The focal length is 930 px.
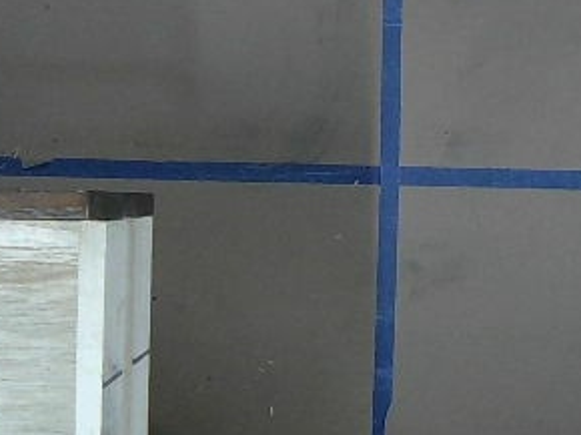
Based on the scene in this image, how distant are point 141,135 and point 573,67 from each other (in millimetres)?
223

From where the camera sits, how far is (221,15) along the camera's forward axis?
47.4cm

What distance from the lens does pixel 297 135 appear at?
477 millimetres

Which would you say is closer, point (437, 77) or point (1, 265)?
point (1, 265)

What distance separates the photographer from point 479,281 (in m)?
0.475

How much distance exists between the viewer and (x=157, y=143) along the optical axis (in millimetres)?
485

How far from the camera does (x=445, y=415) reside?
48.5cm

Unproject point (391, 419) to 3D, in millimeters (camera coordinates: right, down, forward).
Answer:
(53, 106, 488)

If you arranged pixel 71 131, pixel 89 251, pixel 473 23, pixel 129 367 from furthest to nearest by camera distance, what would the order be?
pixel 71 131
pixel 473 23
pixel 129 367
pixel 89 251

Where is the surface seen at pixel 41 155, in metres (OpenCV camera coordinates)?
(-0.127, -0.032, 0.493)

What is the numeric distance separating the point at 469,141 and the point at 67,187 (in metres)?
0.208

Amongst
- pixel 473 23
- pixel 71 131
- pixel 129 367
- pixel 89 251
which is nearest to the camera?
pixel 89 251

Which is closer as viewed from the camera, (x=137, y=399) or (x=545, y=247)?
(x=137, y=399)

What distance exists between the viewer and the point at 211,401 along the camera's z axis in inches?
19.60

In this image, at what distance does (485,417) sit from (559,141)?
0.490 feet

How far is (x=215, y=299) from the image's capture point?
49.1 cm

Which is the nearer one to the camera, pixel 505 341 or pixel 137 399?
pixel 137 399

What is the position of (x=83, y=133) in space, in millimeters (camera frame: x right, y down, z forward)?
(-105, -43, 489)

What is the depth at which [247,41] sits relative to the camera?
0.474 meters

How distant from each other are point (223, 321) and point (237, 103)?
0.113 m

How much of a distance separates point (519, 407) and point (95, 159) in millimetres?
255

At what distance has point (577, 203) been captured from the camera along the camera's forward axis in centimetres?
46.4

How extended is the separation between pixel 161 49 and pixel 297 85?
0.234ft
